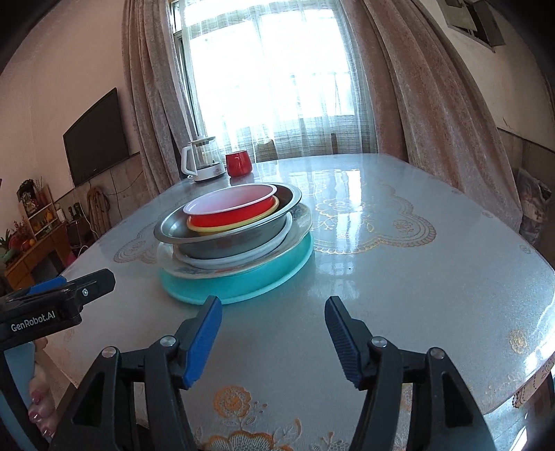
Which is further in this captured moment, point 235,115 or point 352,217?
point 235,115

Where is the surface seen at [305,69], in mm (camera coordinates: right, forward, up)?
(174, 860, 926)

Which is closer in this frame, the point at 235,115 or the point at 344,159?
the point at 344,159

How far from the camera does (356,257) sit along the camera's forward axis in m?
0.237

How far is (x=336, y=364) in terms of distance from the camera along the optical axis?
13.2 cm

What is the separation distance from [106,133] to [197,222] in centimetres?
177.4

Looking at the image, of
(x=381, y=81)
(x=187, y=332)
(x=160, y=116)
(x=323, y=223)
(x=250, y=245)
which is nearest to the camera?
(x=187, y=332)

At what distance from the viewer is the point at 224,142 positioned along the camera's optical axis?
113.0 cm

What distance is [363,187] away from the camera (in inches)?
17.51

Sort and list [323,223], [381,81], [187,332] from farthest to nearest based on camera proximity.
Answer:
1. [381,81]
2. [323,223]
3. [187,332]

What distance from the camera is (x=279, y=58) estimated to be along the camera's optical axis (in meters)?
0.839

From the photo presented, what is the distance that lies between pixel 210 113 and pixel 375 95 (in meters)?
0.908

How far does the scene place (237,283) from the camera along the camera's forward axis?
20.5cm

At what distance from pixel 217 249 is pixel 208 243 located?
0.011 metres

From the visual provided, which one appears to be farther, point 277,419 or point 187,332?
point 277,419

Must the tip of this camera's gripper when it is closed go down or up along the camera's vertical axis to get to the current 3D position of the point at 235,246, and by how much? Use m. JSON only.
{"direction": "up", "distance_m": 0.032}

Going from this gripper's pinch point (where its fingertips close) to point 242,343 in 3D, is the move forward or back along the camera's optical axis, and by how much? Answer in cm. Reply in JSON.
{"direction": "forward", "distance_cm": 3.3}

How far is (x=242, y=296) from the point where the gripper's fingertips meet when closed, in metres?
0.068

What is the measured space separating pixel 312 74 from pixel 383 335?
1223 mm

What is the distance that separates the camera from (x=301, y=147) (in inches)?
42.58

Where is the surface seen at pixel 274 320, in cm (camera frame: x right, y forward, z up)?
(0.1, 18.0, -7.0)

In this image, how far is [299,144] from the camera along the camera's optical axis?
3.550 ft

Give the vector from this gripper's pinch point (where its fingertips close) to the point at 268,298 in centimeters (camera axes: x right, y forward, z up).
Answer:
(-0.6, 7.6, -1.9)

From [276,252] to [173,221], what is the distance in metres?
0.139

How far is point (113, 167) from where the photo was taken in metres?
1.344

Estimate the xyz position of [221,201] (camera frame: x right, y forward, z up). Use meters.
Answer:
(-0.066, 0.260, 0.050)

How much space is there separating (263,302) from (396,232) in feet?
0.681
